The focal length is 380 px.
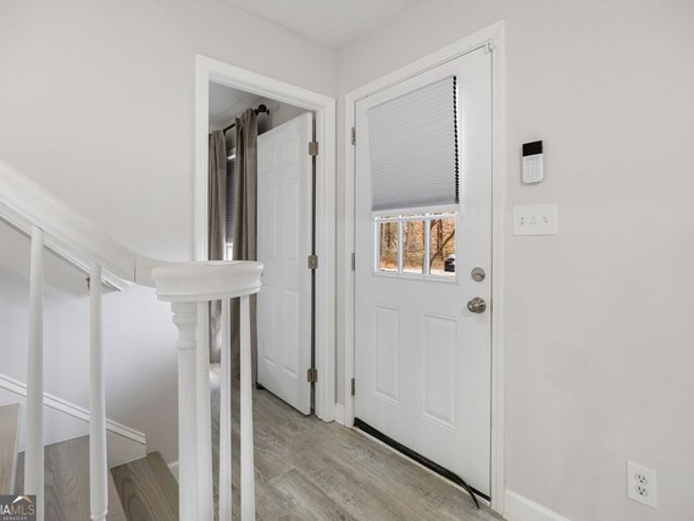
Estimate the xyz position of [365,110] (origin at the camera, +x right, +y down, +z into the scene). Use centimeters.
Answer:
(11, -89, 228)

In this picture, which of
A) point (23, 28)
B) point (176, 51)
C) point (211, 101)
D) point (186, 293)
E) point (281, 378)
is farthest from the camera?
point (211, 101)

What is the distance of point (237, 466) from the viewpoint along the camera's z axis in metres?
1.97

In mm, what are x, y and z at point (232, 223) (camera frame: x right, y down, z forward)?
(-1104, -353, 3689)

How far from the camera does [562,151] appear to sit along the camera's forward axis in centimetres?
146

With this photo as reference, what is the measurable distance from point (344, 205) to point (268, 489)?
1579 mm

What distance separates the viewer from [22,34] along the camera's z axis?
1493 millimetres

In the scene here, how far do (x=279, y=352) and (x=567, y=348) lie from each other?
76.3 inches

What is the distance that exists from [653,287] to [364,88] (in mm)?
1753

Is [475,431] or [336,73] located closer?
[475,431]

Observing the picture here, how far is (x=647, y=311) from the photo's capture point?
1.29 meters

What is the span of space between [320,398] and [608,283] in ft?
5.93

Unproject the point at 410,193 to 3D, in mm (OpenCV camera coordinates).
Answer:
(334, -354, 2014)

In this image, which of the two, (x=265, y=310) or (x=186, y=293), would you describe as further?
(x=265, y=310)

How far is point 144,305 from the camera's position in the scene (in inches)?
69.5

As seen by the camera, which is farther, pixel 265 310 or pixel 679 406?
pixel 265 310

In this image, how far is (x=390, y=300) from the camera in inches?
85.0

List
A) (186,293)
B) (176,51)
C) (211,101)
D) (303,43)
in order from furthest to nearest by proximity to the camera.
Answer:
(211,101) > (303,43) > (176,51) > (186,293)

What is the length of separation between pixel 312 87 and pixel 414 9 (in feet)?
2.35

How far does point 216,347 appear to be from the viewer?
3680 millimetres

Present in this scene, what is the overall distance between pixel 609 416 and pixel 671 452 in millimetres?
184

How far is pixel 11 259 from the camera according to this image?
57.2 inches

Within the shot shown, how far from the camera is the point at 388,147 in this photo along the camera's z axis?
2.12 m
